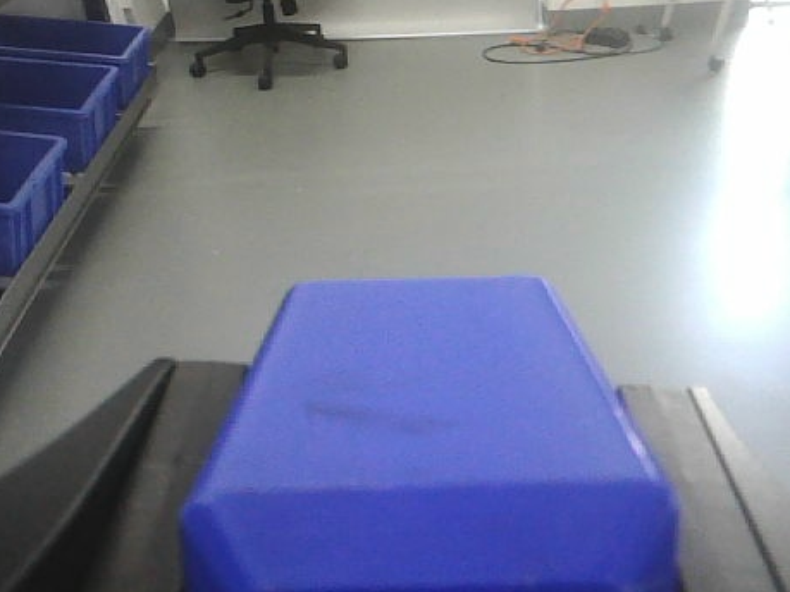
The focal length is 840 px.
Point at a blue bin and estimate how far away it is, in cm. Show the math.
Position in the image: (429, 494)
Edge pixels: (193, 489), (670, 489)
Apparent span = 670 − 193 = 477 px
Real span ≈ 4.2 cm
Distance from the camera = focal length × real span ÷ apparent span = 840 × 4.2 ÷ 477 = 7.4 cm
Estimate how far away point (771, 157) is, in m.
2.599
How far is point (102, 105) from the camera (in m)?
2.299
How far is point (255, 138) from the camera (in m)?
3.020
